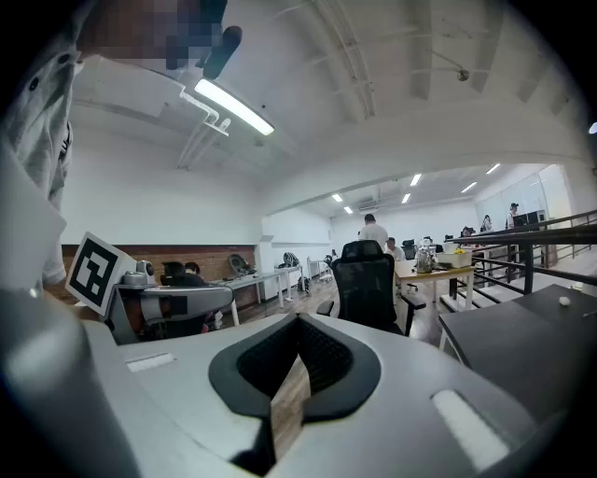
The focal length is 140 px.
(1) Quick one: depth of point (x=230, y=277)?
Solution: It's roughly 2.56 metres from the lens.
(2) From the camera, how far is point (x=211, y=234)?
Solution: Its depth is about 2.44 metres.
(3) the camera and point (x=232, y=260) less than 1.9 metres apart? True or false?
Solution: False.
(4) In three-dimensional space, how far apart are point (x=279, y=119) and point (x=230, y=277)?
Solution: My estimate is 3.07 metres.
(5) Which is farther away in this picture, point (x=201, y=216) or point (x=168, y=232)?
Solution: Point (x=201, y=216) is further away.
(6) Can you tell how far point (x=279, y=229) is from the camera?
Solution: Roughly 4.13 metres.
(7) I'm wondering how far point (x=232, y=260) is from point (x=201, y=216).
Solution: Just about 1.10 metres.
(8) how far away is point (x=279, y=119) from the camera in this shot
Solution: I'd estimate 2.04 metres.
